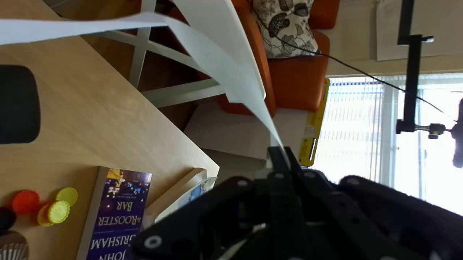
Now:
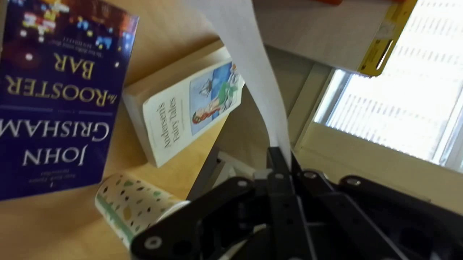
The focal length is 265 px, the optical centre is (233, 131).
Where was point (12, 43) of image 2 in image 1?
[103, 201]
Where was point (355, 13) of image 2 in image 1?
[286, 122]
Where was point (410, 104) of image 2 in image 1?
hidden
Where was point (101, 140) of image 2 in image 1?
hidden
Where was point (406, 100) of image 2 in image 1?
hidden
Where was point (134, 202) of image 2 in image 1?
out of view
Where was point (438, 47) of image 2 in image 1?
[355, 134]
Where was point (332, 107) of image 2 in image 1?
hidden
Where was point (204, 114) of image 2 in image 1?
hidden
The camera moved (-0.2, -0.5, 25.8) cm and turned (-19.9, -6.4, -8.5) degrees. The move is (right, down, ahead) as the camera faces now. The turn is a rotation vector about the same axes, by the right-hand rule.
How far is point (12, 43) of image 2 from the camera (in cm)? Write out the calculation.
In image 1: (103, 201)
Lens distortion: small
Corrected for the turn = (103, 201) rotated by (19.9, 6.4, 8.5) degrees = (138, 90)
Parallax in x = 138 − 12 = 126 px
Pixels from centre = 138 − 233 = -95 px
Depth = (focal length × move right − pixels from centre × move ahead) ÷ parallax = (265 × (-0.2) − (-95) × 25.8) ÷ 126 = (-53 − (-2451)) ÷ 126 = 2398 ÷ 126 = 19.0 cm
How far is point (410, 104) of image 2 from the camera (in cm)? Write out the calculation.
In image 1: hidden, so can't triangulate
Depth by eye ≈ 134.4 cm
